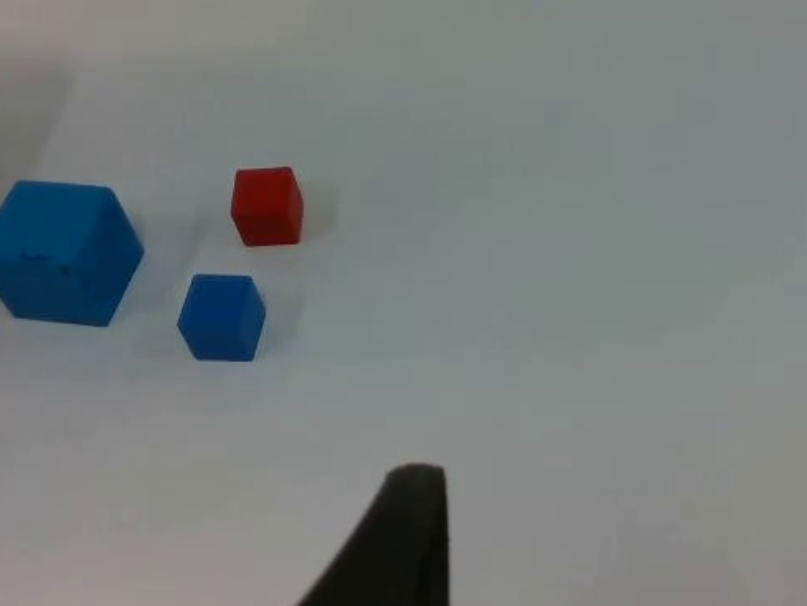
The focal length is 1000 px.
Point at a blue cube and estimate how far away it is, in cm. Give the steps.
Pixel: (56, 253)
Edge pixels: (51, 320), (64, 184)
Span in pixels = sqrt((64 - 51)**2 + (320 - 184)**2) = 137 px
Actual span ~ 6.7 cm
Distance from the camera = focal length * actual span / span in pixels = 1000 * 6.7 / 137 = 48.9 cm
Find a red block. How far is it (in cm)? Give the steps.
Pixel: (269, 207)
Edge pixels: (268, 167), (268, 246)
Span in pixels = 246 - 167 = 79 px
Actual span ~ 4.1 cm
Distance from the camera = focal length * actual span / span in pixels = 1000 * 4.1 / 79 = 51.9 cm
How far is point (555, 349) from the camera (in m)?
0.471
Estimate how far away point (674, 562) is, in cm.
40.1
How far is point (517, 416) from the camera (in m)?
0.448
